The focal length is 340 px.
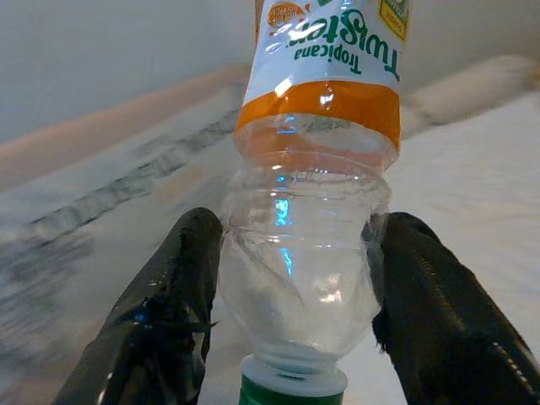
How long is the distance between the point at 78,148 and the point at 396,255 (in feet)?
2.908

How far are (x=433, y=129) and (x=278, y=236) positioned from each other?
988mm

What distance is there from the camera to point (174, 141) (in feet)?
3.162

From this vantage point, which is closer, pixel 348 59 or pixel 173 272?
pixel 173 272

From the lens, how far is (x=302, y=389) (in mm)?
79

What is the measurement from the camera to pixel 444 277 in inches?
2.65

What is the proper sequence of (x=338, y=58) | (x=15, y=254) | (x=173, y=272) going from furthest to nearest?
(x=15, y=254)
(x=338, y=58)
(x=173, y=272)

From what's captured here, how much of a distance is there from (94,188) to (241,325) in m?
0.813

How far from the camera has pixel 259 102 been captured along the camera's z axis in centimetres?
9.7

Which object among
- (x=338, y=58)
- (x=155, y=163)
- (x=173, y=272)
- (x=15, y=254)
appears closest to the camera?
(x=173, y=272)

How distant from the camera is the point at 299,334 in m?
0.086

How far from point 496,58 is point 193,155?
2.808 ft

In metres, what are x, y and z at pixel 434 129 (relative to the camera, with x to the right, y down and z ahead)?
(0.457, -0.193, 0.941)

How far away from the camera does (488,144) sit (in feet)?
2.476

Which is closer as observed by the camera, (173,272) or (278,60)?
(173,272)

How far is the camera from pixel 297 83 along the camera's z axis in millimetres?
91

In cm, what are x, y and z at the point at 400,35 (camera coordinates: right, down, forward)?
(3.9, -4.8, 9.9)

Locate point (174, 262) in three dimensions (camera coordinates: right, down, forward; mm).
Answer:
(-20, 13, 73)

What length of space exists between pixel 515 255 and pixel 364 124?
1.466 ft

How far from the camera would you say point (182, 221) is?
0.095 metres

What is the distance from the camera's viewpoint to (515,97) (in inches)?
33.10

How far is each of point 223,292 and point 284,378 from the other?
0.027m
